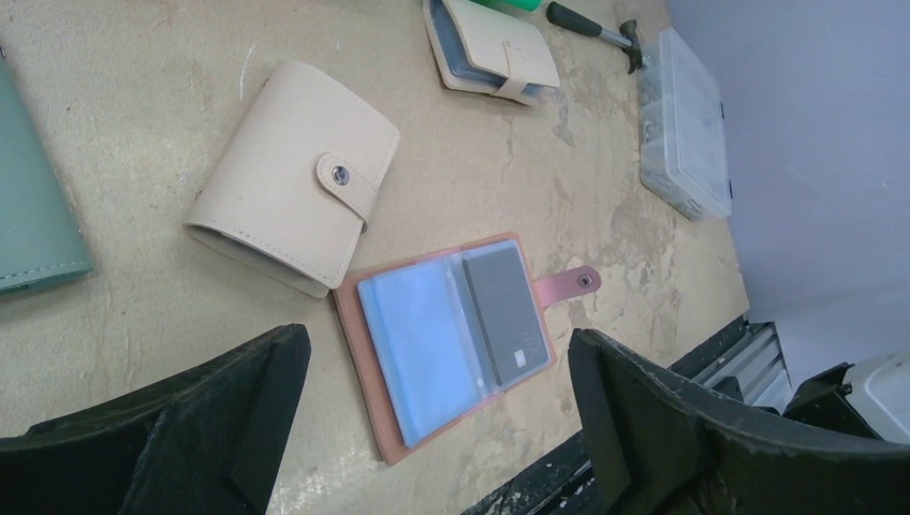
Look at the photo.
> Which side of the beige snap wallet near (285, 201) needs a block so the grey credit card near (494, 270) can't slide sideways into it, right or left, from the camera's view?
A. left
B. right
B
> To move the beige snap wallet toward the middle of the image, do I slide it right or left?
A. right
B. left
A
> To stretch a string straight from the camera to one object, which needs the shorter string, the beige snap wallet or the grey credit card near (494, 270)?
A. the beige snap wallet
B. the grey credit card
A
